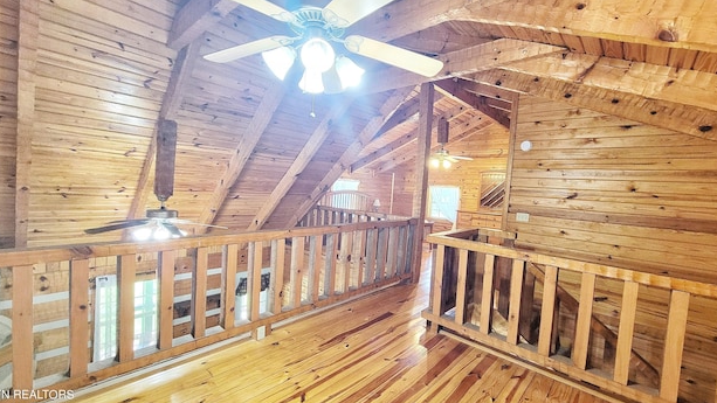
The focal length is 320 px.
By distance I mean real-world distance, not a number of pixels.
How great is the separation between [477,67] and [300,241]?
2.00 metres

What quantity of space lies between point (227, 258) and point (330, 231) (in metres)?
0.95

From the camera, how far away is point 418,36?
2882 millimetres

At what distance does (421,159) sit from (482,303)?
77.3 inches

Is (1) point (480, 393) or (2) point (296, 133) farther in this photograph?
(2) point (296, 133)

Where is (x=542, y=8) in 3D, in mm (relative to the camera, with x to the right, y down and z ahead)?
(865, -908, 1499)

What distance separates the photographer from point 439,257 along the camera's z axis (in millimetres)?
2685

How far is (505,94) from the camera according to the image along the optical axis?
410 cm

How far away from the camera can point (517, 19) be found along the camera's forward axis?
1570 mm

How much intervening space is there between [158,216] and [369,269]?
2.03m

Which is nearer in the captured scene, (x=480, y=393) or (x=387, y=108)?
(x=480, y=393)

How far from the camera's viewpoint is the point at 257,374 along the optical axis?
2.02 metres

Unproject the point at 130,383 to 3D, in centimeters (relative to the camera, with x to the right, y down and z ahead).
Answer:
(-133, 106, 185)

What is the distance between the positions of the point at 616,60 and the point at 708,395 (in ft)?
10.5

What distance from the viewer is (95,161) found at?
3267mm

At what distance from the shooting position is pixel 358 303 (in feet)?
10.7

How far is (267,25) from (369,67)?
4.14ft

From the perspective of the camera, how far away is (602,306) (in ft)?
11.1

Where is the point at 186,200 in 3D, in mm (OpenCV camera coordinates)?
(-2366, -16, 4385)

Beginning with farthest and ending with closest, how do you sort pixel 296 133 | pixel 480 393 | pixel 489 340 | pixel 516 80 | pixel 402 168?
pixel 402 168 > pixel 296 133 > pixel 516 80 > pixel 489 340 > pixel 480 393

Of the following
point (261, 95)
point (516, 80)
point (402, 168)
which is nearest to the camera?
point (516, 80)

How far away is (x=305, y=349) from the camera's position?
2.33m

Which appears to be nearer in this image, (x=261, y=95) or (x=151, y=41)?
(x=151, y=41)
